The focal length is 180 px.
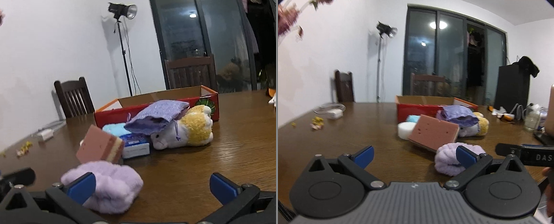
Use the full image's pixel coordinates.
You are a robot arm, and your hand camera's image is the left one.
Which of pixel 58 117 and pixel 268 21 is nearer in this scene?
pixel 58 117

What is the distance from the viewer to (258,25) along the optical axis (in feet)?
7.336

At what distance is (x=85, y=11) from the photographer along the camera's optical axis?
1539mm

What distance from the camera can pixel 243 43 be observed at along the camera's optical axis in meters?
1.879

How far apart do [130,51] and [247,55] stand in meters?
1.485

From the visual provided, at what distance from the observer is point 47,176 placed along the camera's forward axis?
31.3 centimetres

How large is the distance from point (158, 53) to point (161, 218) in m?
2.033

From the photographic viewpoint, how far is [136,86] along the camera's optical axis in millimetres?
2121

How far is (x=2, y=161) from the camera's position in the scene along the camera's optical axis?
465 mm

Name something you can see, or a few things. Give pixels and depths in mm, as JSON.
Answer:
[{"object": "white charger", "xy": [45, 135], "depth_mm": 590}, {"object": "fluffy lavender cloth roll", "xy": [115, 189], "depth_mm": 175}, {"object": "pink sponge", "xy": [98, 146], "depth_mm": 273}, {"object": "brown table", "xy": [249, 151], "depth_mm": 246}, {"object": "blue packet", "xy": [135, 145], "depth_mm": 318}, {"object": "yellow-white plush toy", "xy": [191, 132], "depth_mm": 293}]

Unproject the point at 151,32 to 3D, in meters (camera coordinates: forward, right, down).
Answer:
(1.976, 0.144, -0.949)

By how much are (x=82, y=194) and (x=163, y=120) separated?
0.203 meters

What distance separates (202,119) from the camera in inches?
11.56

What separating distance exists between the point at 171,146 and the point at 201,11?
2.174 m

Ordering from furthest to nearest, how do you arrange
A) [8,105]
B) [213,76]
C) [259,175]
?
[213,76]
[8,105]
[259,175]

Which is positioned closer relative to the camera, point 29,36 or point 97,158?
point 97,158

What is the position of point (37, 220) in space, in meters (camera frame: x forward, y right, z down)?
(0.051, -0.040, 0.039)

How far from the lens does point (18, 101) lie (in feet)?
2.442
